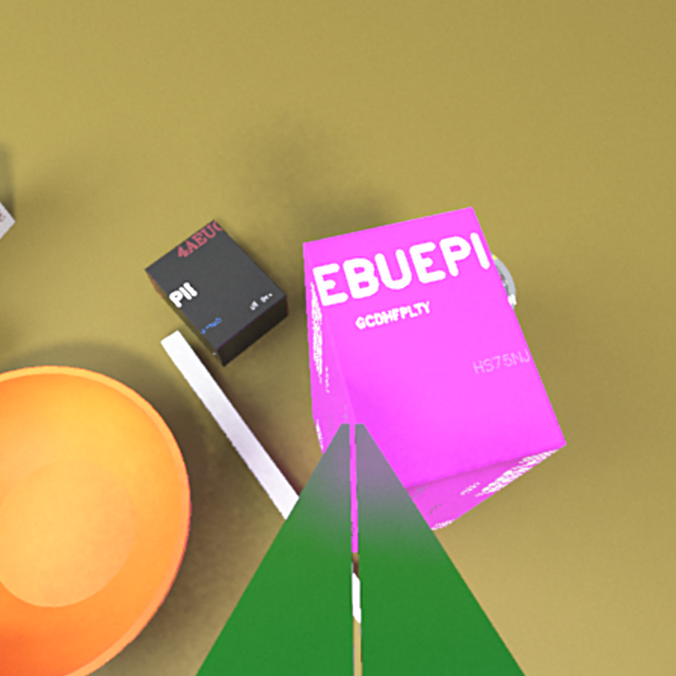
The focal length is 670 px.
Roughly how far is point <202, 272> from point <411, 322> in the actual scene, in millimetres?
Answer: 238 millimeters.
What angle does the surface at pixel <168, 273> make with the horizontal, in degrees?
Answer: 0°.
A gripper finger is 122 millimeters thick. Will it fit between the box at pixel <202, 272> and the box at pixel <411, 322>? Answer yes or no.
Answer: No.
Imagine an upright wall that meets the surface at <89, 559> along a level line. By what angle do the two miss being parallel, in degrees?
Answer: 90°.
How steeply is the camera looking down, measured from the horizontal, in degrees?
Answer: 68°.
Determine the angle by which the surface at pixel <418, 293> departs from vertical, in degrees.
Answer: 90°.
